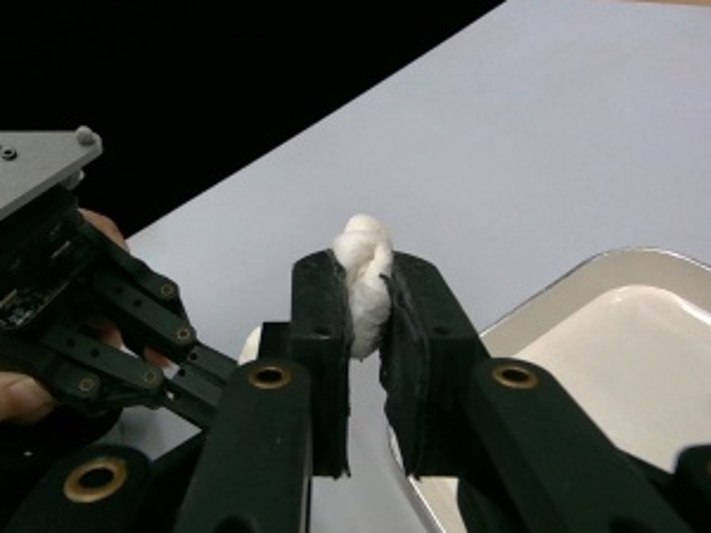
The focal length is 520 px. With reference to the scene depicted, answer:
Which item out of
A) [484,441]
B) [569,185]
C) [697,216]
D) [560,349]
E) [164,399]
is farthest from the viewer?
[569,185]

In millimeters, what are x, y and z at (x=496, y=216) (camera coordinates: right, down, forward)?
(84, -30, 316)

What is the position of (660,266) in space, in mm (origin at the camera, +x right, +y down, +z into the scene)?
(131, 0, 233)

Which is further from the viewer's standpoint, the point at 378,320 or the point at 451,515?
the point at 451,515

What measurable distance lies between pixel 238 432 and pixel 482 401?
0.104 ft

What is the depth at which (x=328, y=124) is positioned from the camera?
19.57 inches

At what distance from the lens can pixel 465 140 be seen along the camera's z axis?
0.39m

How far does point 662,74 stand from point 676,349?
224mm

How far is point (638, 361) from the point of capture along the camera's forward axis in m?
0.22

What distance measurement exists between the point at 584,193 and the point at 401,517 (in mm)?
203

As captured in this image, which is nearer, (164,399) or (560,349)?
(164,399)

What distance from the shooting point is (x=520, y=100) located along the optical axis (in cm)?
39.8

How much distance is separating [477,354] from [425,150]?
0.34m

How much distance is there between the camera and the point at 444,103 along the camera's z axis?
440 mm

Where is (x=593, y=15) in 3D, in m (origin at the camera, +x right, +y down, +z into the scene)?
(0.201, -0.213, 0.450)

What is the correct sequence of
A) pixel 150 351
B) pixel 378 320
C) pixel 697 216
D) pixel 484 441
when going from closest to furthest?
1. pixel 484 441
2. pixel 378 320
3. pixel 150 351
4. pixel 697 216

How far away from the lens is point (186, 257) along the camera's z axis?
16.38 inches

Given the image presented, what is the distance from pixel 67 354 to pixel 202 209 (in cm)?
30.3

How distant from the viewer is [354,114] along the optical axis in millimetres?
489

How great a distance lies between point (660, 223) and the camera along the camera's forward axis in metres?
0.27

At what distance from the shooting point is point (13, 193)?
16.6 cm

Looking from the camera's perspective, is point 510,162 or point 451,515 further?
point 510,162

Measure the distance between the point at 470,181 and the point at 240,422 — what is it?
1.025ft
